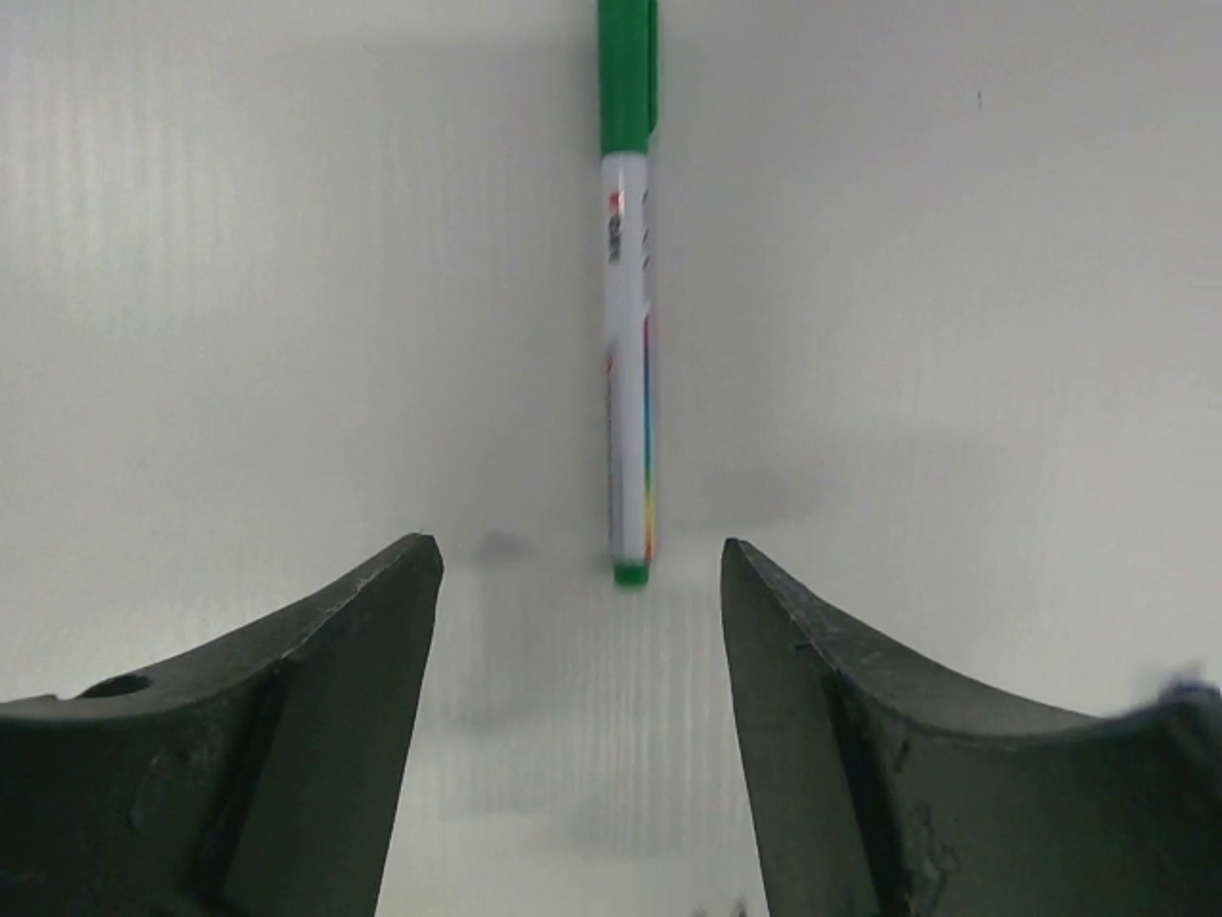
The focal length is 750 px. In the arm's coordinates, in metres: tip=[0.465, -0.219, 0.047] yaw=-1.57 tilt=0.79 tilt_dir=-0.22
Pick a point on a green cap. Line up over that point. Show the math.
Green cap: at (638, 75)
Going straight down, the gripper lands at: (586, 527)
Gap right in the picture ≈ 0.009 m
Gap up in the picture ≈ 0.100 m
Picture right, in the arm's axes = (cos(yaw), sin(yaw)) = (cos(-1.57), sin(-1.57)) = (0.001, -1.000)
Picture up, in the arm's axes = (-sin(yaw), cos(yaw)) = (1.000, 0.001)
Move = gap right × picture right + gap up × picture up = 0.009 × (0.001, -1.000) + 0.100 × (1.000, 0.001) = (0.100, -0.009) m
Goal = tip + move = (0.465, -0.219) + (0.100, -0.009) = (0.565, -0.228) m
Length of the move = √(0.100² + (-0.009)²) = 0.100 m
Lined up before the move (within 0.02 m)? 0.100 ≥ 0.02, so no
